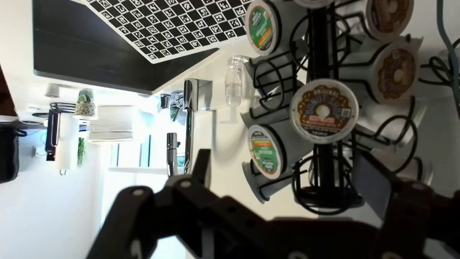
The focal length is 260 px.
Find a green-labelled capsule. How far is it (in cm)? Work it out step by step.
Position in the image: (265, 153)
Opposite edges: (255, 125), (292, 163)
Size in the image = √((292 − 255)² + (163 − 125)²) = 53 px
Physical size ≈ 4.5 cm
Distance = focal length × physical size ÷ size in the image = 260 × 4.5 ÷ 53 = 22.1 cm
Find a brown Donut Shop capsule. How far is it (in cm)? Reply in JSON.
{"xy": [324, 111], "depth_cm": 20.3}
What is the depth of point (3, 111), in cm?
185.9
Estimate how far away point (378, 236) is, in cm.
7.6
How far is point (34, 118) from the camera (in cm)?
176.7
